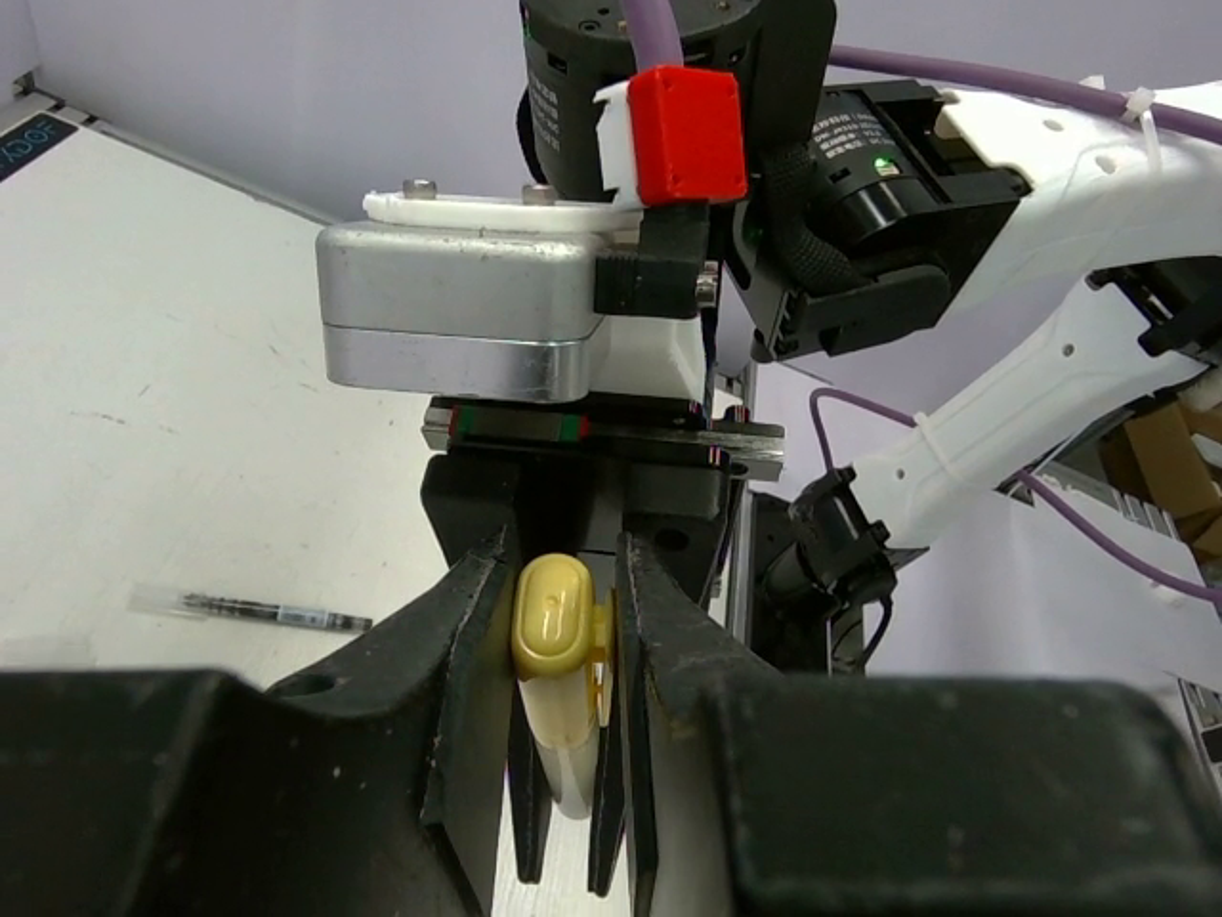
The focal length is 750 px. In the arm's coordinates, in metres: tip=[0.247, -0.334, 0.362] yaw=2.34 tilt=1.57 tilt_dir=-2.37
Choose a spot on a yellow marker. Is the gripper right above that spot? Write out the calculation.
Yellow marker: at (562, 631)
Going straight down, the gripper lands at: (362, 875)
Offset right in the image ≈ -0.004 m
Offset up in the image ≈ -0.023 m (measured parallel to the ground, though from here the point appears above the landing spot)
Image right, in the arm's axes = (cos(yaw), sin(yaw)) = (cos(2.34), sin(2.34)) = (-0.696, 0.718)
Image up, in the arm's axes = (-sin(yaw), cos(yaw)) = (-0.718, -0.696)
Move = offset right × image right + offset up × image up = -0.004 × (-0.696, 0.718) + (-0.023) × (-0.718, -0.696) = (0.019, 0.013) m
New position = tip + move = (0.247, -0.334) + (0.019, 0.013) = (0.266, -0.321) m
Length of the move = √(0.019² + 0.013²) = 0.023 m
Lined up (within 0.02 m)? 0.023 ≥ 0.02, so no
